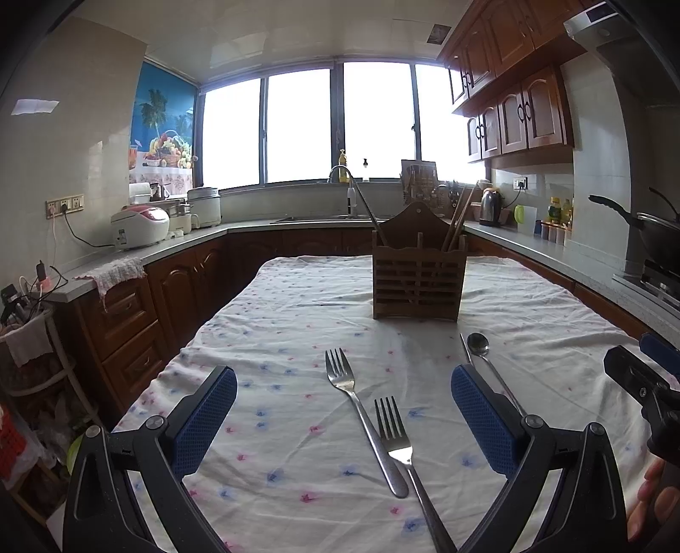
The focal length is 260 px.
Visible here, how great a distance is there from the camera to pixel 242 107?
177.1 centimetres

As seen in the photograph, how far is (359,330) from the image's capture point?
38.6cm

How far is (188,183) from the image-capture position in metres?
1.870

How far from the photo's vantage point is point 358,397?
0.255 m

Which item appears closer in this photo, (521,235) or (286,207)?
(521,235)

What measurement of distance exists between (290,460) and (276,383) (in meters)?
0.106

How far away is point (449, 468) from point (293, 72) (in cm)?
256.8

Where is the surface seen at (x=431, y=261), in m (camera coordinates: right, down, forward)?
(0.132, -0.044, 0.380)

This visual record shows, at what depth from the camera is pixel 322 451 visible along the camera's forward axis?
7.44 inches

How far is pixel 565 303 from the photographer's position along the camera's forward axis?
1.394ft

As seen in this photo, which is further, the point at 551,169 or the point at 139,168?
the point at 139,168

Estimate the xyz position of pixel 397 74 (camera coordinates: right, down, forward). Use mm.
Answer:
(452, -1844, 1635)

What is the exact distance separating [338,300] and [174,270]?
90.4 centimetres

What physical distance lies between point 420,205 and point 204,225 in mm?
1647

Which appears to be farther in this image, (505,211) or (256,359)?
(505,211)

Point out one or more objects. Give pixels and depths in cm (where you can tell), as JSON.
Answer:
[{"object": "sink tap", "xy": [351, 201], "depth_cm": 175.4}, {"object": "wok", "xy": [655, 229]}, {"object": "cluttered rack", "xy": [25, 340]}, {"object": "rice cooker", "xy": [140, 227], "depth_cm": 95.1}, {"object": "wooden utensil holder", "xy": [418, 272], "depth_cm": 39.0}]

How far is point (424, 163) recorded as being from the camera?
5.435 ft

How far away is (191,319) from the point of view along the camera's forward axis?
1126 mm
